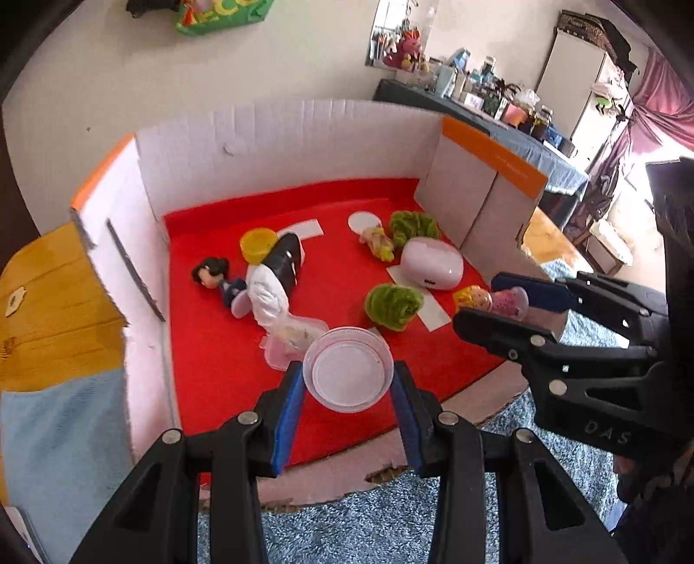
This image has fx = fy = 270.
### What's the spatial distance between the spot at (486, 326) and the spot at (161, 307)? Use m.
0.199 m

### How much greater is the camera distance to the spot at (187, 345) than to the spot at (526, 360)? Use m.
0.056 m

### What's the depth to the spot at (518, 416)? Use m.
0.151 m

